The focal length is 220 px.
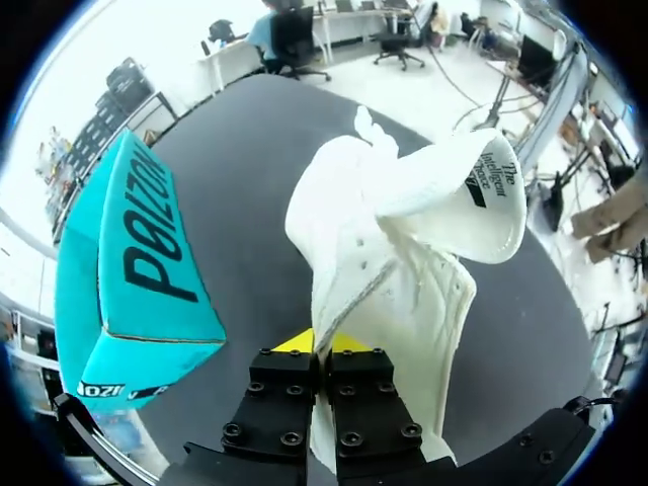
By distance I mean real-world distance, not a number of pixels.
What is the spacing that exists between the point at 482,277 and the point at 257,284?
0.867ft

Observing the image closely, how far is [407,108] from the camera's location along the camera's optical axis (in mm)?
1433

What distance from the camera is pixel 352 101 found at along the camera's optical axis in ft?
1.15

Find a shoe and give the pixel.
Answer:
(385, 263)

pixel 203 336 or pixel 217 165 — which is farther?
pixel 217 165

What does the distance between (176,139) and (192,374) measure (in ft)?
1.88

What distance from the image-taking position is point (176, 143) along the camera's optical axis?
1.374ft

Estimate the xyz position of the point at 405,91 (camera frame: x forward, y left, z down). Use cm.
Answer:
(154.8, -78.1, -151.7)

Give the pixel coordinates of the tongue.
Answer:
[461,193]

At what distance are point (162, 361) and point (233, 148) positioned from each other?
36.2 centimetres

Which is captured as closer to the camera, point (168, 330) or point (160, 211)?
point (168, 330)

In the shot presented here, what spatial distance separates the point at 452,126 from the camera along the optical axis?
1305 mm

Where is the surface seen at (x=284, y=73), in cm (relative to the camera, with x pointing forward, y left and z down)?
(173.9, 44.8, -192.9)

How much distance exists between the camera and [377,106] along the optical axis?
4.847 feet

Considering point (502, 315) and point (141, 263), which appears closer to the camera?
point (141, 263)

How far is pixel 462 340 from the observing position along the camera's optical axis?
0.18 m

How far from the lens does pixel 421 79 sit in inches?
64.52

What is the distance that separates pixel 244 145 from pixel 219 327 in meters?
0.31

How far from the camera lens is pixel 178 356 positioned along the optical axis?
0.16 m
